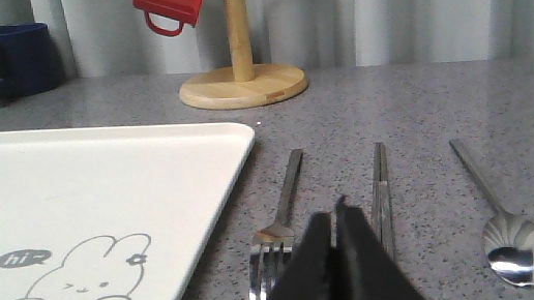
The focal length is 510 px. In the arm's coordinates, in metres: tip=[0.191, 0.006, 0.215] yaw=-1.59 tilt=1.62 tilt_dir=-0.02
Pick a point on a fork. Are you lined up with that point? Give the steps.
Fork: at (275, 230)
Where the gripper would land if it went straight down: below the image
Offset right in the image ~ -0.044 m
Offset up in the image ~ 0.153 m
Image right, in the arm's axes = (cos(yaw), sin(yaw)) = (cos(-1.59), sin(-1.59)) = (-0.019, -1.000)
Image up, in the arm's axes = (-sin(yaw), cos(yaw)) = (1.000, -0.019)
Move = offset right * image right + offset up * image up = -0.044 * (-0.019, -1.000) + 0.153 * (1.000, -0.019) = (0.154, 0.041) m
Goal = tip + move = (0.191, 0.006) + (0.154, 0.041) = (0.345, 0.047) m
Distance to move = sqrt(0.154**2 + 0.041**2) = 0.159 m
Lined up (within 0.02 m)? 0.159 >= 0.02, so no
